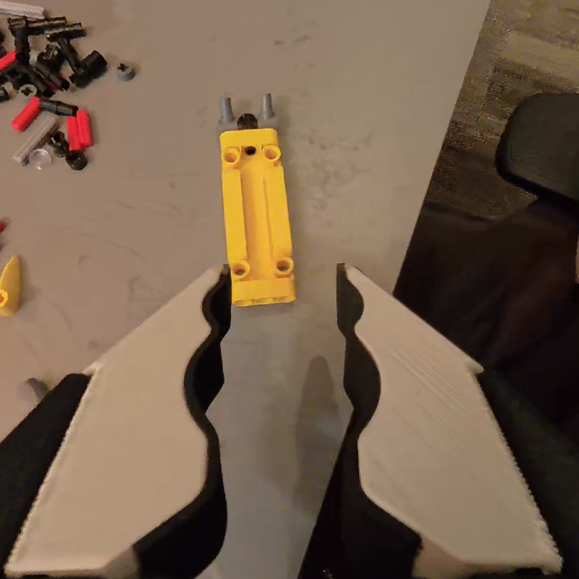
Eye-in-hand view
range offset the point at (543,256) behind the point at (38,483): 24.1 cm
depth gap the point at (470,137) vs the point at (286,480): 94.9 cm
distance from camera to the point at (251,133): 20.5 cm
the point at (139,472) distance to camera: 7.3 cm
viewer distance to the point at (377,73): 22.9 cm
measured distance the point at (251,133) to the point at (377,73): 6.8 cm
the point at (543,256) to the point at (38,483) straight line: 31.3 cm
